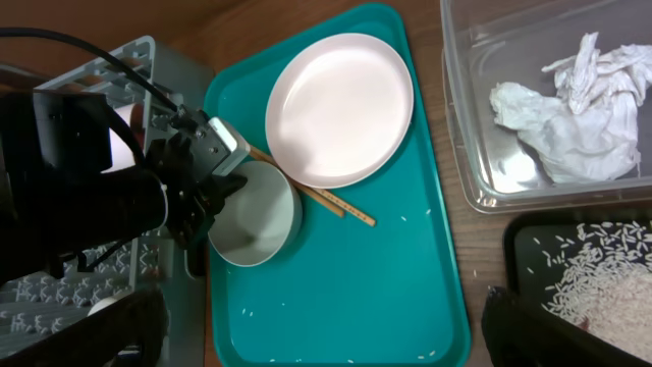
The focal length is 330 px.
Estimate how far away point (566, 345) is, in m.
0.06
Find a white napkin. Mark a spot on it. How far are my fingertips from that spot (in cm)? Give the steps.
Where the fingertips would meet: pixel (322, 303), depth ≈ 9.5 cm
White napkin: pixel (576, 125), depth ≈ 25.7 cm
Ahead = object depth - fingertip depth = 25.7 - 9.5 = 16.2 cm
Right of the fingertips ≈ 19.9 cm
Down from the fingertips ≈ -7.9 cm
Distance = √(ahead² + right² + down²) = √(16.2² + 19.9² + (-7.9)²) = 26.8 cm
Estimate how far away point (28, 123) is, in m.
0.21
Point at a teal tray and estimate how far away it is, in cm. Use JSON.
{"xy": [351, 300], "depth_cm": 35.5}
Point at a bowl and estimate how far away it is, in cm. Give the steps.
Position in the image: (257, 224)
Edge pixels: (240, 266), (277, 170)
Span in pixels = √((277 - 240)² + (266 - 170)²) = 103 px
True span ≈ 12.3 cm
Distance from the camera = focal length · true span / span in pixels = 330 · 12.3 / 103 = 39.4 cm
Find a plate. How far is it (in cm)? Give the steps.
Position in the image: (340, 103)
Edge pixels: (339, 35), (339, 187)
Span in pixels = 187 - 35 = 152 px
True span ≈ 18.3 cm
Distance from the camera = focal length · true span / span in pixels = 330 · 18.3 / 152 = 39.7 cm
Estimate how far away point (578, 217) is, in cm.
27.7
